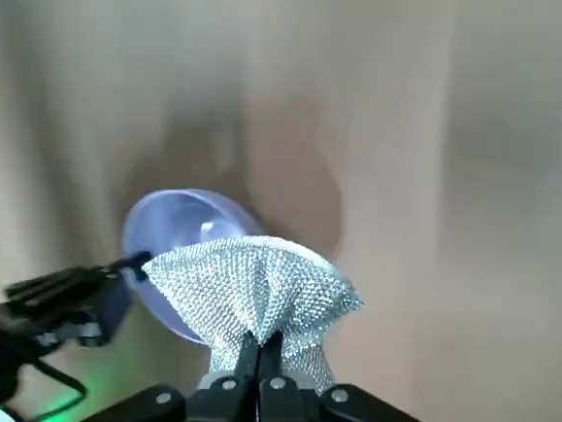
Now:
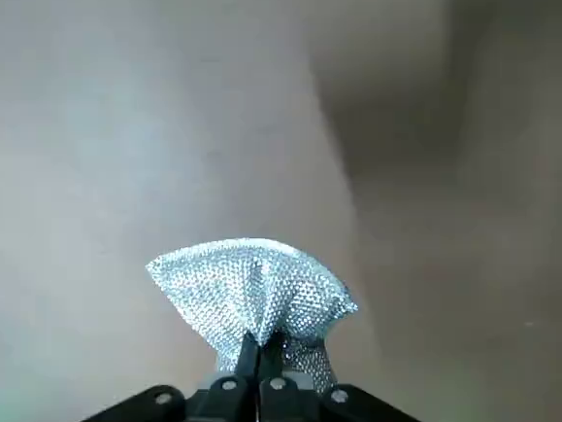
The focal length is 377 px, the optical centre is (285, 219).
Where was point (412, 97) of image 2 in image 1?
out of view
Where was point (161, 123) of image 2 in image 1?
out of view
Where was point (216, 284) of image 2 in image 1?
moved
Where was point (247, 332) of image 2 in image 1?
moved
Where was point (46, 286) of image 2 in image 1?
[427, 225]
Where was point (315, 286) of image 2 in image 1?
moved
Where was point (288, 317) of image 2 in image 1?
moved
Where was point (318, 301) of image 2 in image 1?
moved
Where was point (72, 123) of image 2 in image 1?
out of view
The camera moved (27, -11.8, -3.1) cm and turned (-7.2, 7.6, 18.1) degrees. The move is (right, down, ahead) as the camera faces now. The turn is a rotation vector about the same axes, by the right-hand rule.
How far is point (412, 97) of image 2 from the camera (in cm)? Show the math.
In image 1: out of view, so can't triangulate
Depth ≈ 20.3 cm
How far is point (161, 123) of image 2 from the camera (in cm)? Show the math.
In image 1: out of view, so can't triangulate
Depth ≈ 22.6 cm
